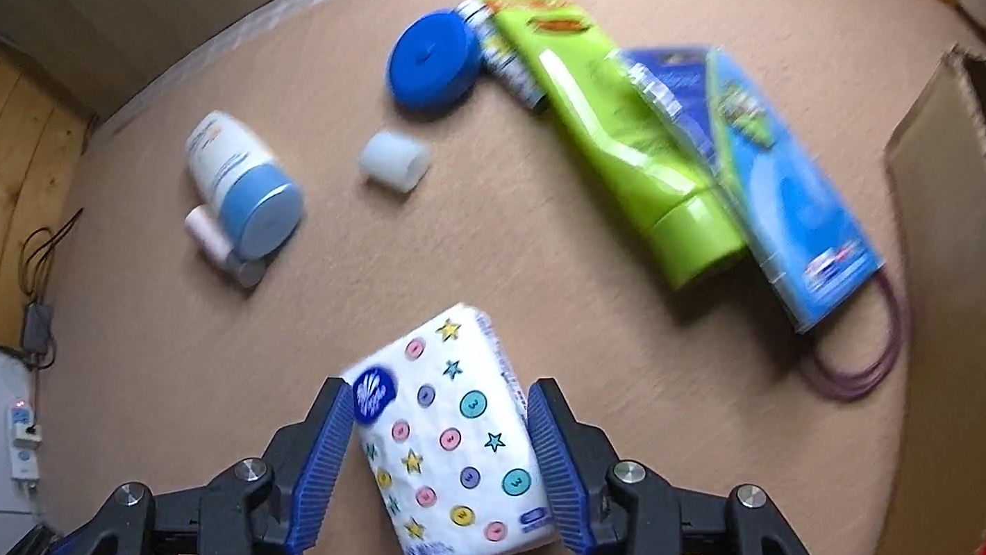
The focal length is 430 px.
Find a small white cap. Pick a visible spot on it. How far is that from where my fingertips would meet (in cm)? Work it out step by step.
Where the fingertips would meet: at (442, 396), depth ~ 12.9 cm
Small white cap: at (391, 158), depth ~ 17.2 cm
Ahead = object depth - fingertip depth = 17.2 - 12.9 = 4.3 cm
Right of the fingertips ~ -2.0 cm
Down from the fingertips ~ -8.6 cm
Straight-line distance = sqrt(ahead**2 + right**2 + down**2) = sqrt(4.3**2 + (-2.0)**2 + (-8.6)**2) = 9.8 cm
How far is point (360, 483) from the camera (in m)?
0.15
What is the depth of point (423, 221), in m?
0.17
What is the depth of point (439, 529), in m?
0.10
